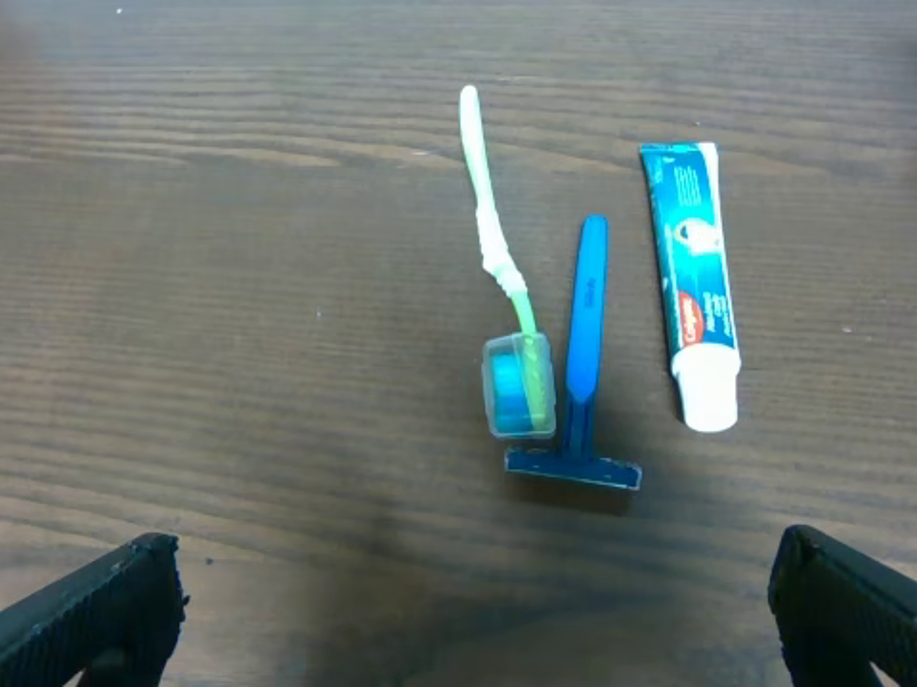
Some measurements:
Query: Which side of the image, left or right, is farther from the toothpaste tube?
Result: left
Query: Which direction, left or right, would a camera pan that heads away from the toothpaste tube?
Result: left
